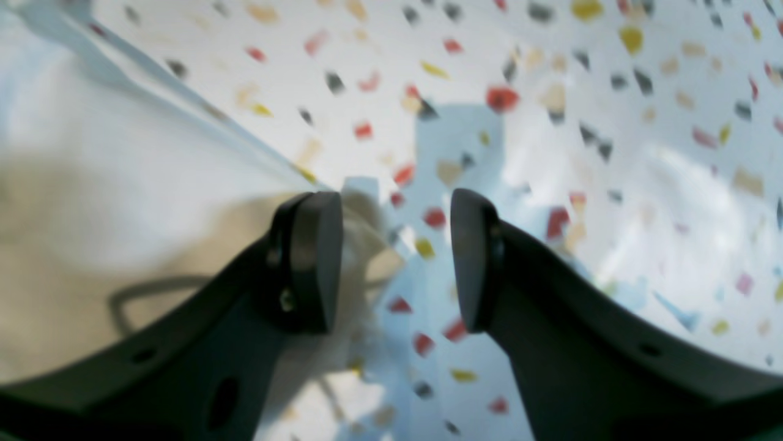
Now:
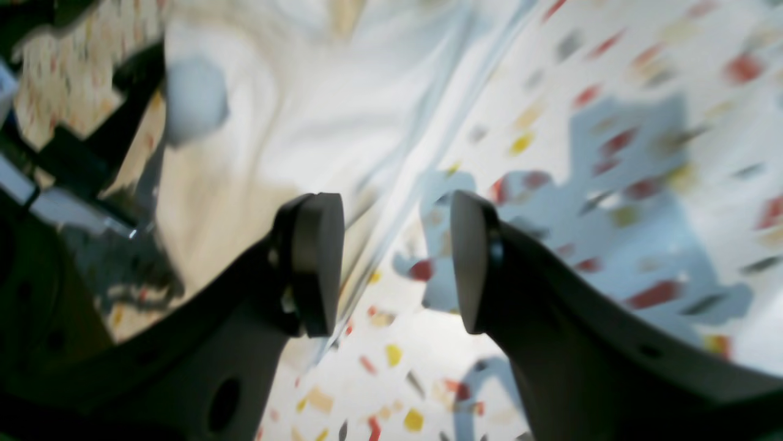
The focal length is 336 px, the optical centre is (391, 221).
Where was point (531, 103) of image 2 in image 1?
[311, 145]
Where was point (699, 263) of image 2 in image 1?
hidden
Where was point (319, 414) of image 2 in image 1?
out of view
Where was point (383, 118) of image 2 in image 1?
[136, 175]
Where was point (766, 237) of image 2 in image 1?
hidden
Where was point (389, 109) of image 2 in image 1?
[143, 163]
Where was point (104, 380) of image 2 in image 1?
on the gripper
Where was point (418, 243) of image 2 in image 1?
hidden
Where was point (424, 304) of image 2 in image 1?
hidden
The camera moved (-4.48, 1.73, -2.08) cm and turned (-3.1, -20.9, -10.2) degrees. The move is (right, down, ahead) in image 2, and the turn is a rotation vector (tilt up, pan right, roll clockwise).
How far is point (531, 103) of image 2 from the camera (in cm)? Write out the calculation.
In image 1: (311, 145)
Lens distortion: small
Without the rotation = (311, 145) rotated by (3.1, 20.9, 10.2) degrees = (451, 124)
Disparity in x = 451 - 531 = -80 px
Pixels from centre = 451 - 391 = 60 px
Depth = (focal length * move right - pixels from centre * move ahead) / disparity = (336 * (-4.48) - 60 * (-2.08)) / (-80) = (-1505.28 - (-124.8)) / (-80) = -1380.48 / (-80) = 17.3 cm
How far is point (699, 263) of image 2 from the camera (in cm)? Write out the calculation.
In image 1: hidden, so can't triangulate
Depth: about 14.5 cm
